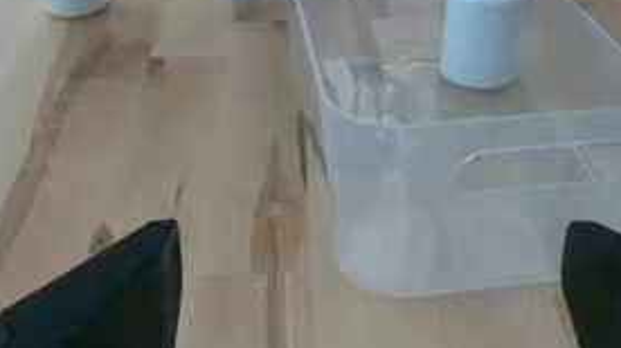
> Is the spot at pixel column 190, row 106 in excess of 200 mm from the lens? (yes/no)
Yes
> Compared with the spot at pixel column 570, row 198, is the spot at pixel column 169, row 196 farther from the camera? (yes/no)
Yes
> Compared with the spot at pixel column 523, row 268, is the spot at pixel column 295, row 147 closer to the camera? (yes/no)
No
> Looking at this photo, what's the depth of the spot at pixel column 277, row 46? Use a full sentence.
In this image, the depth of the spot at pixel column 277, row 46 is roughly 463 mm.
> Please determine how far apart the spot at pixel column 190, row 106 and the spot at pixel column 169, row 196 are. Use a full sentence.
The actual distance between the spot at pixel column 190, row 106 and the spot at pixel column 169, row 196 is close to 77 mm.
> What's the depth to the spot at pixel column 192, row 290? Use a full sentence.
Seen from the camera, the spot at pixel column 192, row 290 lies at a depth of 296 mm.
